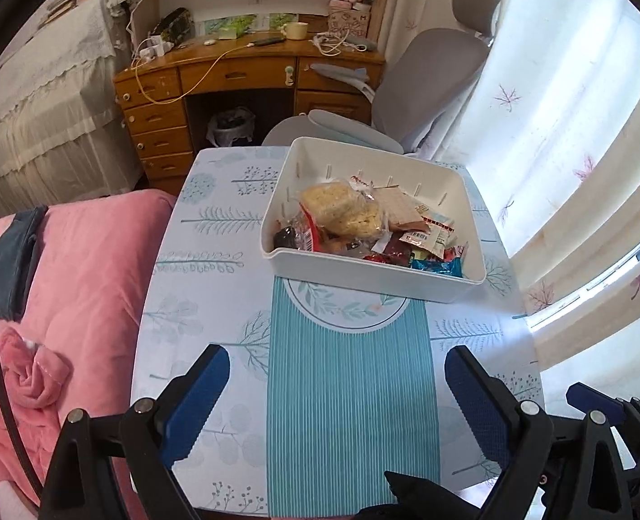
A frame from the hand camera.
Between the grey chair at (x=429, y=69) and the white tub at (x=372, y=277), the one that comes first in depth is the white tub.
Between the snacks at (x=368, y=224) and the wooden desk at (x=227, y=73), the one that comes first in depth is the snacks.
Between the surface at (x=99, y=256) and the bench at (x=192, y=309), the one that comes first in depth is the bench at (x=192, y=309).
